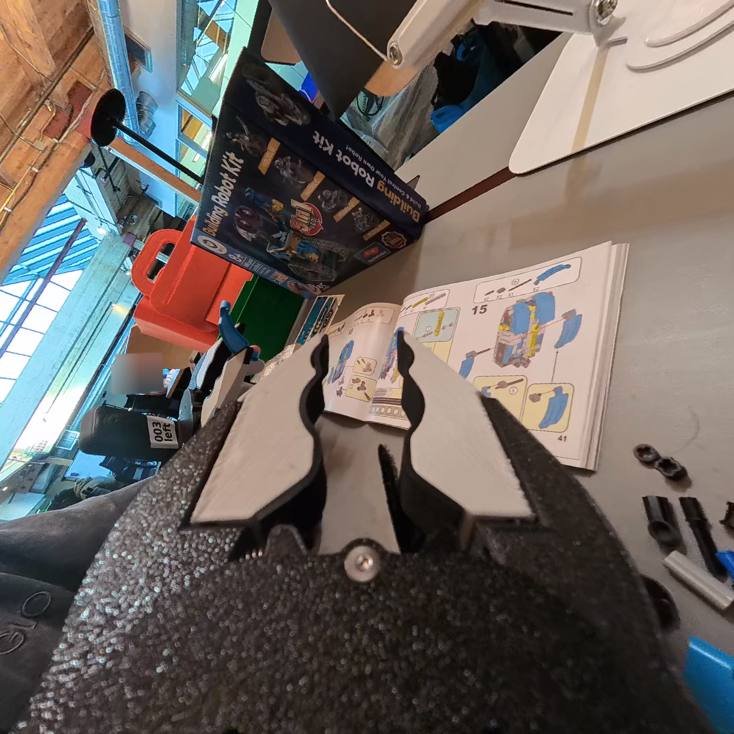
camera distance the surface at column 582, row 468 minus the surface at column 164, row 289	-0.553 m.
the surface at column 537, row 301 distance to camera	0.197 m.
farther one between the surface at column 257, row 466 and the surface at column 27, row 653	The surface at column 27, row 653.
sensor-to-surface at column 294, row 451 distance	0.077 m.
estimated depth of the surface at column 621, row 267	0.166 m.
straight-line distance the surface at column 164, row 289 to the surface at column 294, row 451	0.785 m.
